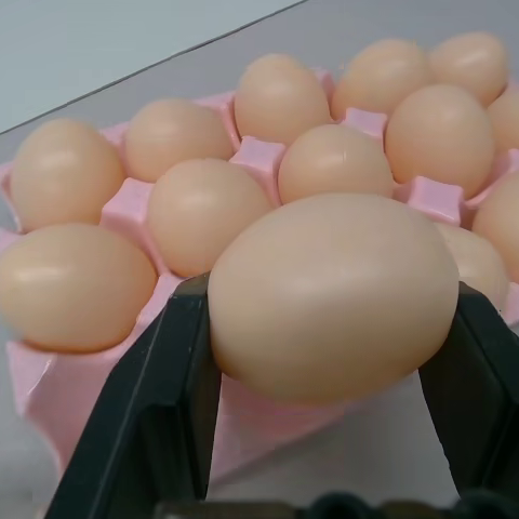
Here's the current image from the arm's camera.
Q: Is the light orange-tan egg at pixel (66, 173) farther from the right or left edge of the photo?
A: Right
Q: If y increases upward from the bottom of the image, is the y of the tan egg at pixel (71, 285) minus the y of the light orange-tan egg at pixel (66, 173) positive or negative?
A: Negative
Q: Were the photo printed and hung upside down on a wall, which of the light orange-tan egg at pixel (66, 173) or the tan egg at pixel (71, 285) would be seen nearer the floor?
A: The light orange-tan egg
